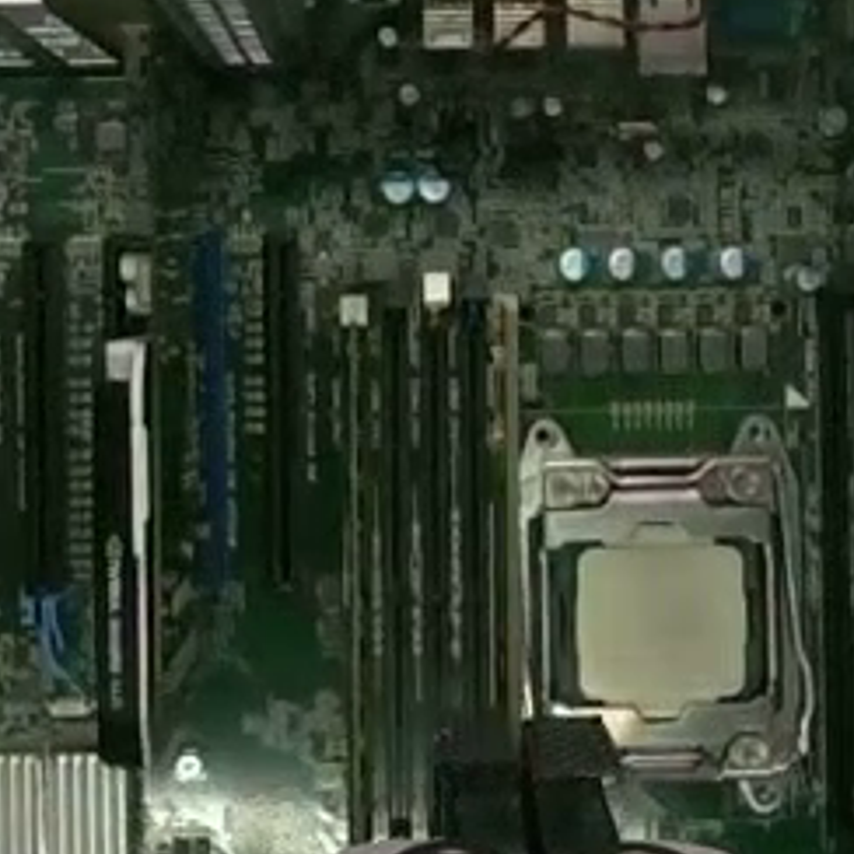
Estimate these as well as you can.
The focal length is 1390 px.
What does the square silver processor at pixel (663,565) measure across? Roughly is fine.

0.07 m

